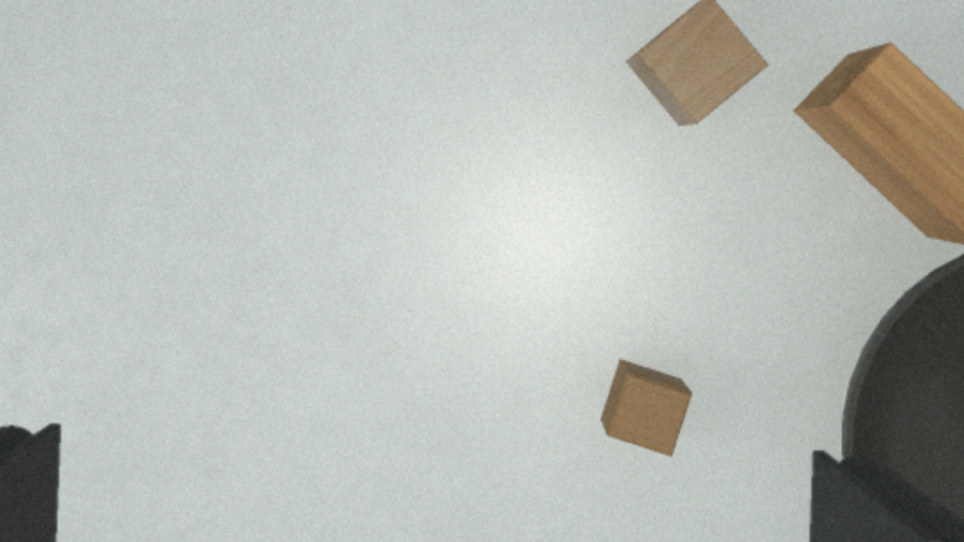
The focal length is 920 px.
**Is the cube at column 696, row 62 inside 55 cm of the manipulator's finger tips?**
Yes

**How far past the fingertips, in the pointing direction, is the block at column 646, row 407?**
Depth-wise, along the approach, the block at column 646, row 407 lies in front of the fingers by 28.9 cm.

**how much to move the arm left or right and up or down so it lines up with the block at column 918, row 146**
Aligning the claw with the block at column 918, row 146 in the gripper's frame takes 19.8 cm right and 5.3 cm up.

**What move in the gripper's own frame would carry the fingertips to point column 684, row 146?**
The move that takes the tool tip to point column 684, row 146, in its own frame, is 11.3 cm right, 5.4 cm up and 31.5 cm forward.

**In order to align with the block at column 646, row 407, should the arm translate left or right?**
To center on the block at column 646, row 407, the arm must translate right.

**If the hand keeps moving straight where it points, how far until the fingertips are level with the block at column 918, row 146?**
Looking down the gripper's axis, the fingertips are behind the block at column 918, row 146 by 26.1 cm.

